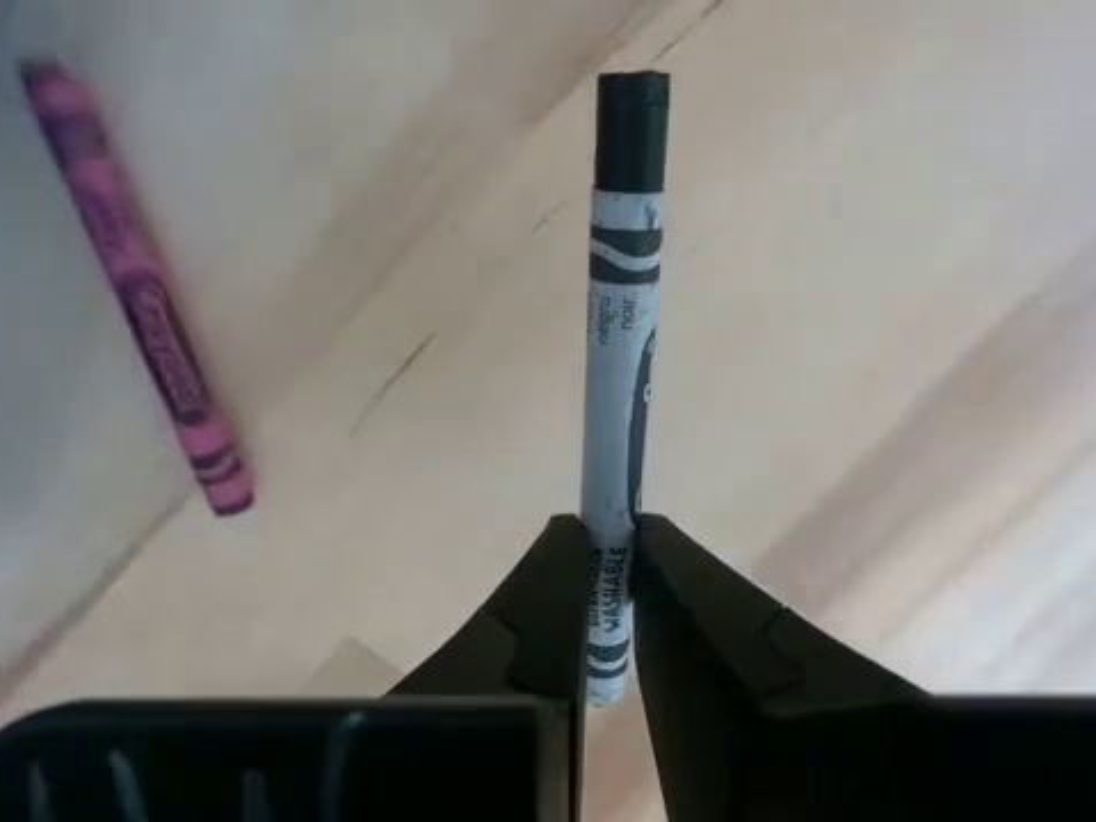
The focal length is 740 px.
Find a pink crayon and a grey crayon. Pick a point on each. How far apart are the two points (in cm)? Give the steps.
Pink crayon: pixel (131, 284), depth ≈ 12.7 cm
Grey crayon: pixel (619, 343), depth ≈ 9.3 cm
Difference in the image plane ≈ 8.2 cm
Depth difference = 12.7 - 9.3 = 3.4 cm
Straight-line distance = √(difference in the image plane² + depth difference²) = √(8.2² + 3.4²) = 8.9 cm
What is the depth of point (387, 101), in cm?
13.0
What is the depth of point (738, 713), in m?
0.06
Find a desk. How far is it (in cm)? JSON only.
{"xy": [916, 343], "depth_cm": 17.1}
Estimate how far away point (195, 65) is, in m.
0.12
